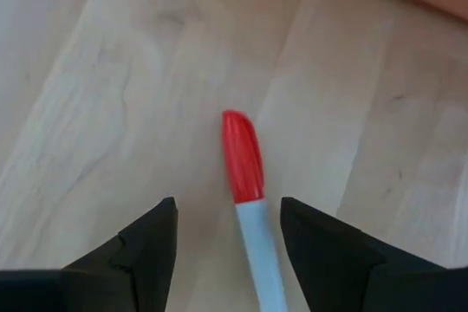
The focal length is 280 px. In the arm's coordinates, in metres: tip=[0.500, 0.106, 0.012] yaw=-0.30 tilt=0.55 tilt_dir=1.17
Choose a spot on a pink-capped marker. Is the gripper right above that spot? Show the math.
Pink-capped marker: at (242, 151)
Where the gripper would land: (224, 208)
Offset right in the image ~ 0.007 m
Offset up in the image ~ 0.022 m
Image right, in the arm's axes = (cos(yaw), sin(yaw)) = (cos(-0.30), sin(-0.30)) = (0.955, -0.296)
Image up, in the arm's axes = (-sin(yaw), cos(yaw)) = (0.296, 0.955)
Move = offset right * image right + offset up * image up = 0.007 * (0.955, -0.296) + 0.022 * (0.296, 0.955) = (0.013, 0.019) m
Goal = tip + move = (0.500, 0.106) + (0.013, 0.019) = (0.513, 0.125) m
Distance to move = sqrt(0.013**2 + 0.019**2) = 0.023 m
Lined up (within 0.02 m)? 0.023 >= 0.02, so no
